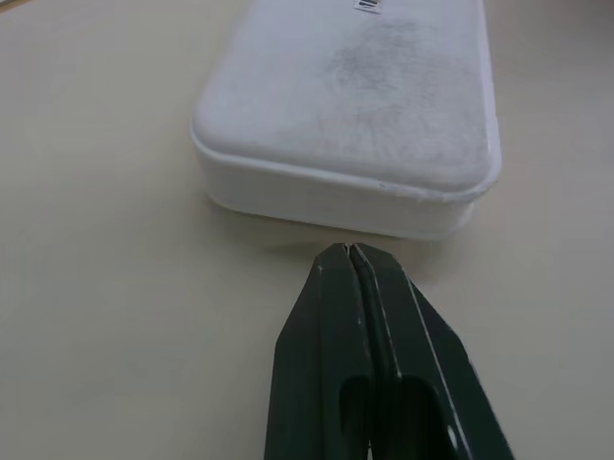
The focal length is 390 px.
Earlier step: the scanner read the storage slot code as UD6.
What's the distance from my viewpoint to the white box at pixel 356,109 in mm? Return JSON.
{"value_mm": 91}

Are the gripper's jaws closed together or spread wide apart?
Closed together

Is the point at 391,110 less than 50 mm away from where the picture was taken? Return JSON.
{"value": false}

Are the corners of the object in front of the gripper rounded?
Yes, they're rounded.

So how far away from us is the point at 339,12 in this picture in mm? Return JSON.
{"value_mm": 111}

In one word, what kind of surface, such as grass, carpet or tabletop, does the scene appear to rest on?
Tabletop

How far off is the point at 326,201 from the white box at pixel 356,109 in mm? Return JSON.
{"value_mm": 23}

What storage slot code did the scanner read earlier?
The scanner read the storage slot code UD6.

